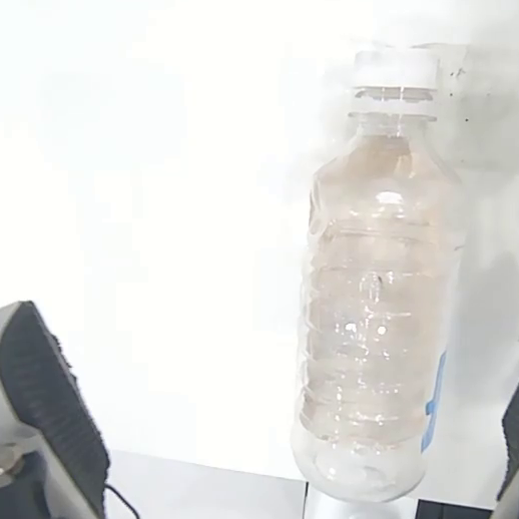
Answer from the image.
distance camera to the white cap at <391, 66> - 15.7cm
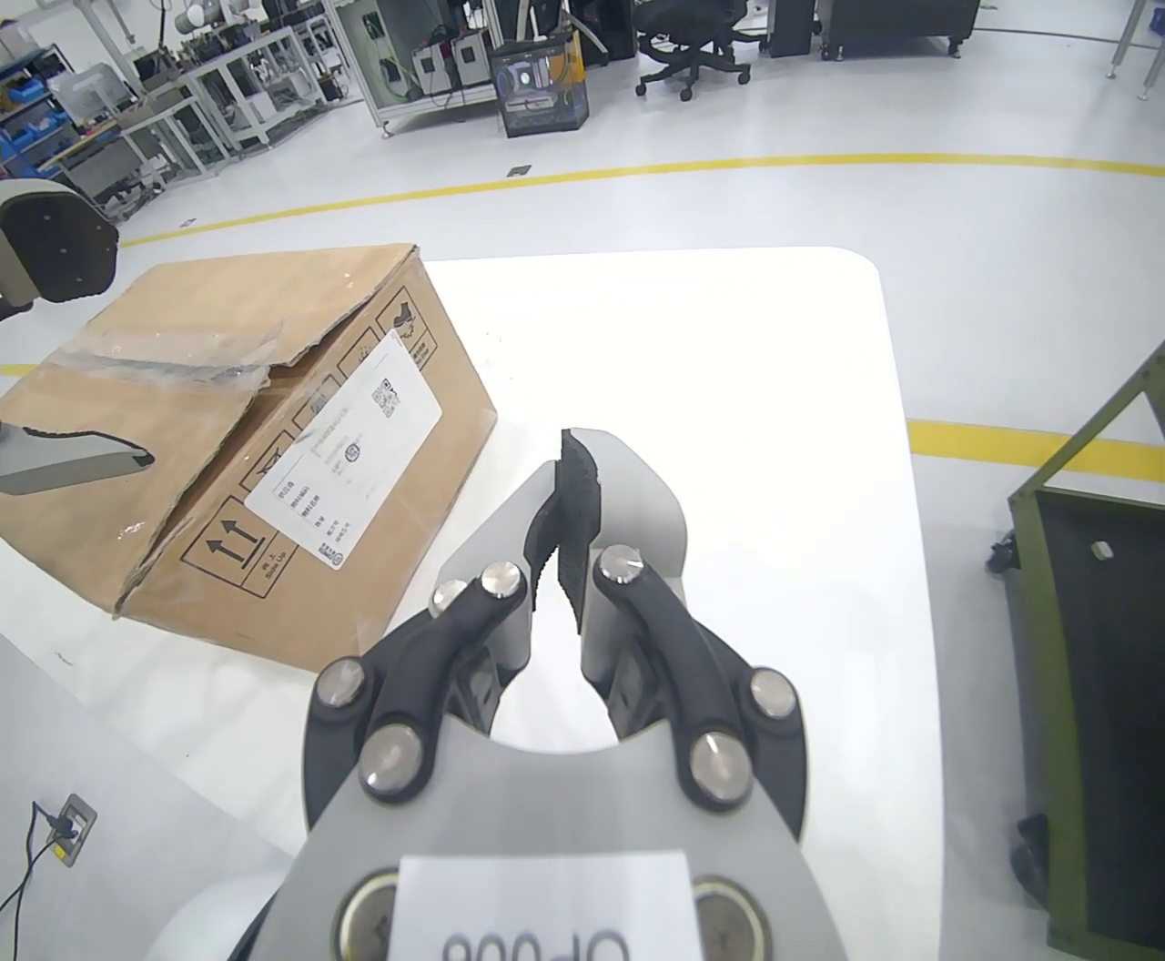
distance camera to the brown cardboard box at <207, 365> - 23.7cm
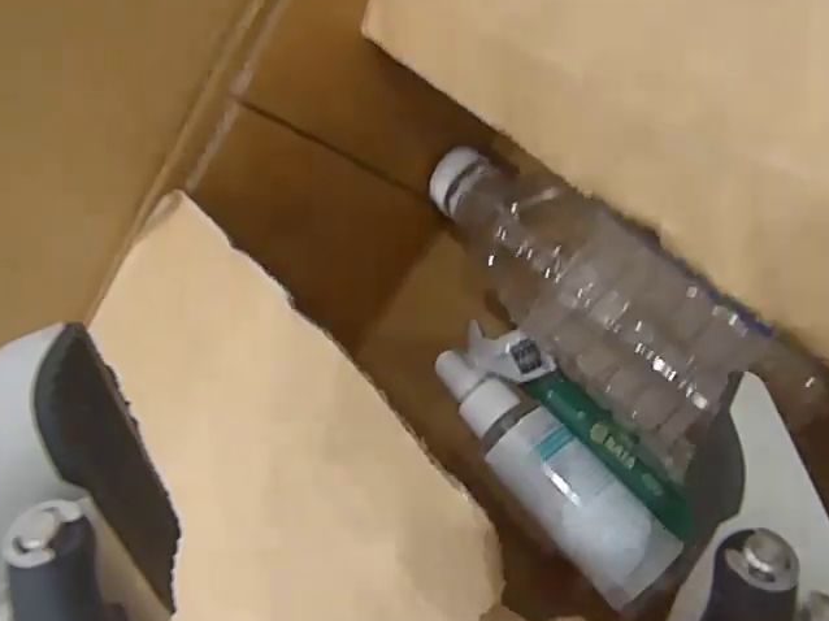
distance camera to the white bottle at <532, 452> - 25.8cm
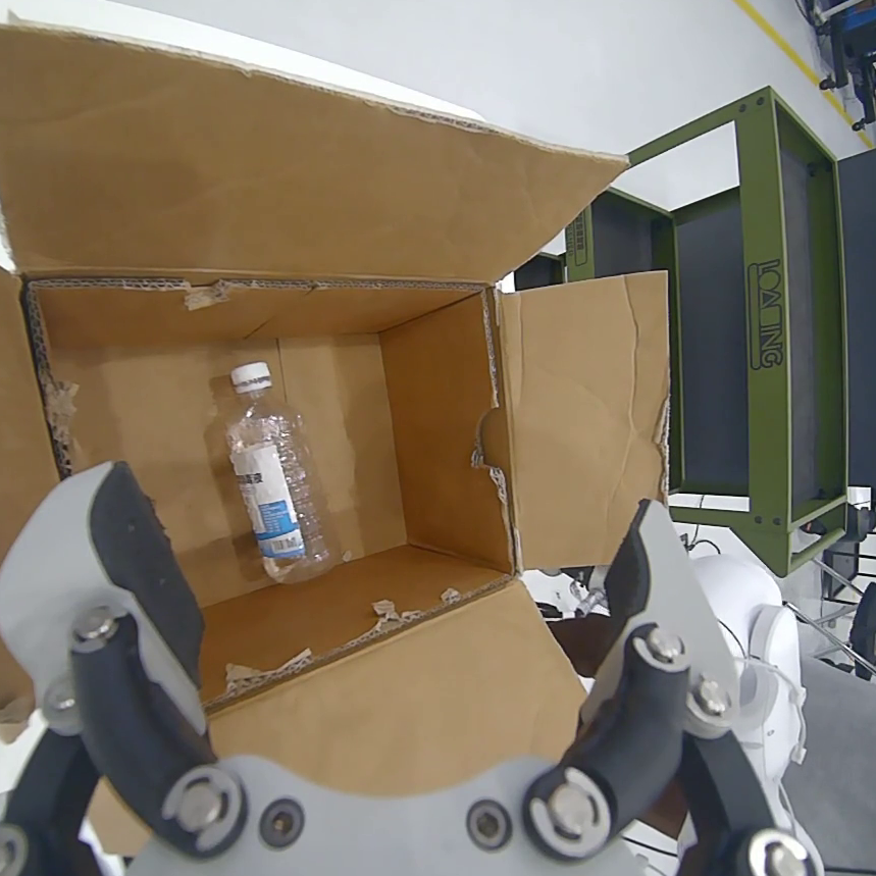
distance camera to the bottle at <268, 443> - 38.0cm
